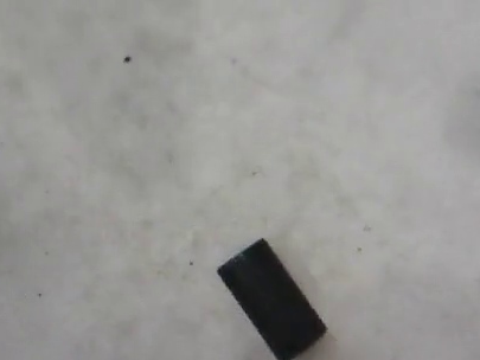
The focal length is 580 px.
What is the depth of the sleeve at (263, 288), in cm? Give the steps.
Real size ≈ 3.7 cm
Edge pixels: (238, 252), (306, 349)
Size in pixels = √((306 - 238)² + (349 - 252)²) = 118 px
Distance = focal length · real size / size in pixels = 580 · 3.7 / 118 = 18.2 cm
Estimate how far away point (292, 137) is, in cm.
18.5
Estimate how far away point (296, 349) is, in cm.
18.0
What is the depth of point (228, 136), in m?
0.185
